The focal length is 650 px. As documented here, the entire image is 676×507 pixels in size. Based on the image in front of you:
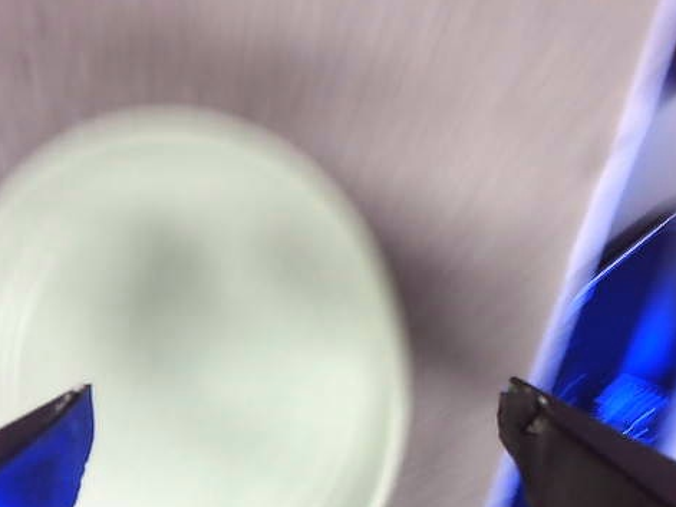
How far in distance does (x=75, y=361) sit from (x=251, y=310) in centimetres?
8.5

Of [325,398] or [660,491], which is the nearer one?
[660,491]

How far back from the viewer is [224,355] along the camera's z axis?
0.261m

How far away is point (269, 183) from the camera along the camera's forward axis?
0.254 meters

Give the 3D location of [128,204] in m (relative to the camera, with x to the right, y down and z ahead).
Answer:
(-0.089, -0.021, 0.274)

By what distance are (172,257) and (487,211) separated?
5.05 inches

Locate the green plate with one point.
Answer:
(174, 358)

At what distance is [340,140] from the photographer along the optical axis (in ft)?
0.847

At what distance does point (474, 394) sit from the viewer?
0.792 ft

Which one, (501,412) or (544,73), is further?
(544,73)

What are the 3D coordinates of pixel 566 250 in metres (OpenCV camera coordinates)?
(0.081, -0.001, 0.237)

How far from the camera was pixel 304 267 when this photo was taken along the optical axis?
0.253 metres

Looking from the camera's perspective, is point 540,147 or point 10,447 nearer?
point 10,447

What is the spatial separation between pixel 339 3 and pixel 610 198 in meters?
0.126

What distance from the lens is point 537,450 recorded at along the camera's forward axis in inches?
3.88

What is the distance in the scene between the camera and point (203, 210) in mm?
267

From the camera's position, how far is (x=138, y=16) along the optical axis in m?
0.284

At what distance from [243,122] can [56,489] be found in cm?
19.9
